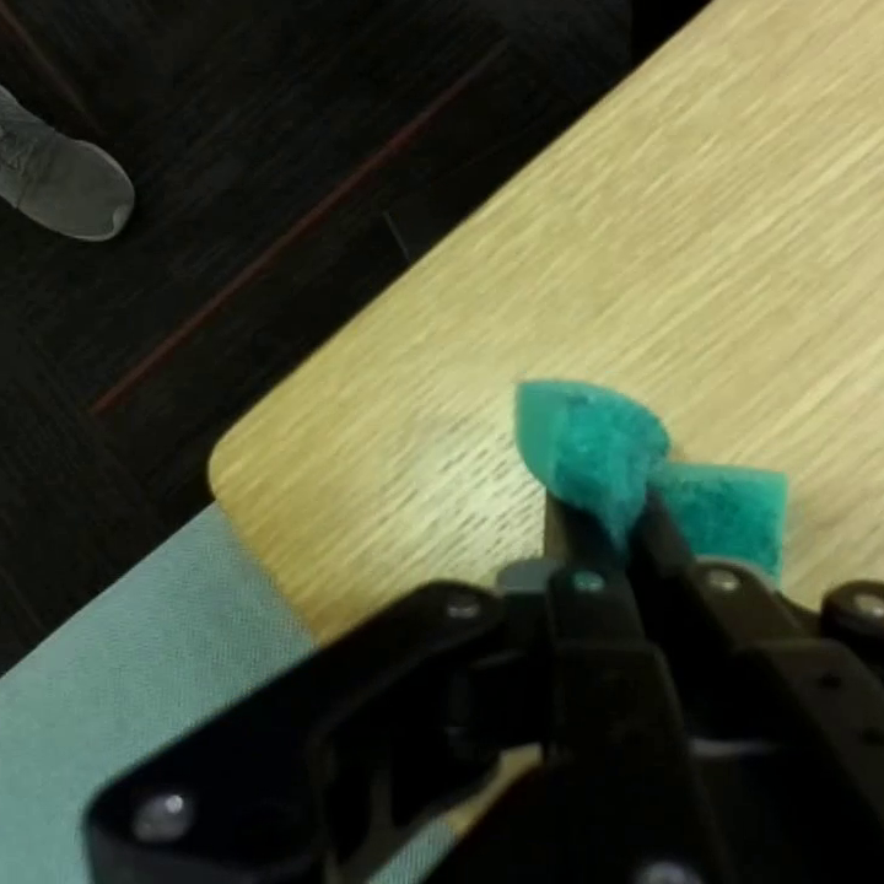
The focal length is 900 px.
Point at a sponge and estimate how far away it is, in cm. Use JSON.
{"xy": [589, 434], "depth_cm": 15.4}
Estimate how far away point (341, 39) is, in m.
0.976
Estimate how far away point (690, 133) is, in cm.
19.1
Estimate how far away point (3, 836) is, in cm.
49.5
